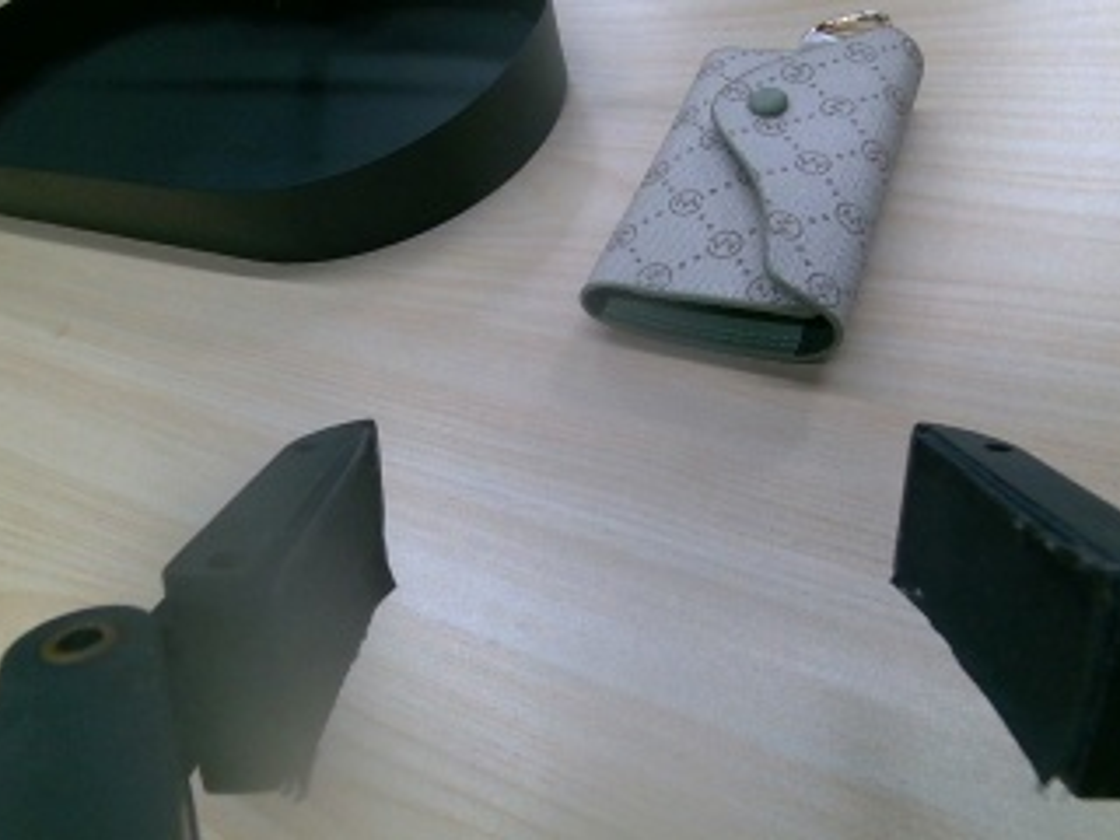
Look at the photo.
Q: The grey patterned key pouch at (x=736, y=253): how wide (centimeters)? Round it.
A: 6 cm or so.
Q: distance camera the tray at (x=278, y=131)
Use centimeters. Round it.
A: It's about 29 cm away.
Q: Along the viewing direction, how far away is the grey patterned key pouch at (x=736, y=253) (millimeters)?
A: 179 mm, roughly.
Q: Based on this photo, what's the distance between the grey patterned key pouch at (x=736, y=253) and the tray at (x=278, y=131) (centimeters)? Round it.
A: roughly 20 cm
